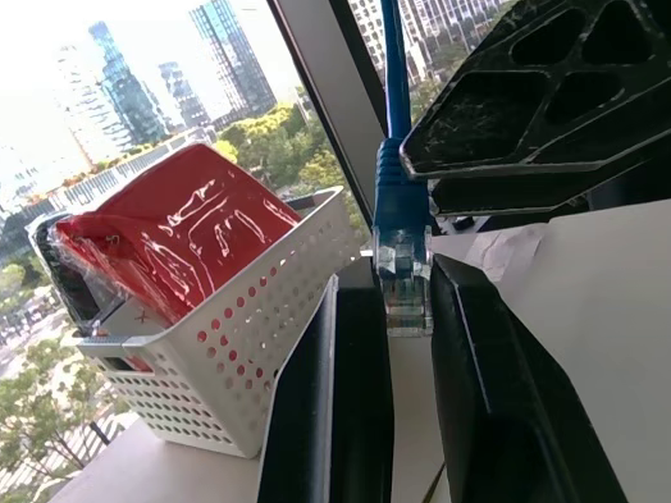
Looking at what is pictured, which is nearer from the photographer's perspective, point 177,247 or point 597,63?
point 597,63

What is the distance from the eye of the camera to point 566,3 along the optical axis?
75mm

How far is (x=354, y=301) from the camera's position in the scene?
7.7cm

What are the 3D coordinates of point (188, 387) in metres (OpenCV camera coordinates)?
(-0.107, 0.100, 0.375)

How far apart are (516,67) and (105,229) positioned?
0.44m

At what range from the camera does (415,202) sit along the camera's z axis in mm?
90

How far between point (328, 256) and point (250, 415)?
160 millimetres

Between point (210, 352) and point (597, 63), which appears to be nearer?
point (597, 63)

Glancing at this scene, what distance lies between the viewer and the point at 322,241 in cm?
47.6

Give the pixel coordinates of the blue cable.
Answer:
(395, 94)

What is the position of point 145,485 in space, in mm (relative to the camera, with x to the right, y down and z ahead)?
(-160, 198, 429)

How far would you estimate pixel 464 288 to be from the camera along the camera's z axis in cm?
7.8

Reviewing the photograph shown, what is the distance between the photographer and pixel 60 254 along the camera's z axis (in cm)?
45.3

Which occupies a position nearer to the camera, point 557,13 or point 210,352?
point 557,13

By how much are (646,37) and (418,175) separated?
0.04m

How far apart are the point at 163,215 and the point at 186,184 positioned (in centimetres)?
4.8

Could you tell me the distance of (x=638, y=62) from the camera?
0.07 metres

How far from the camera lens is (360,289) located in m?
0.08
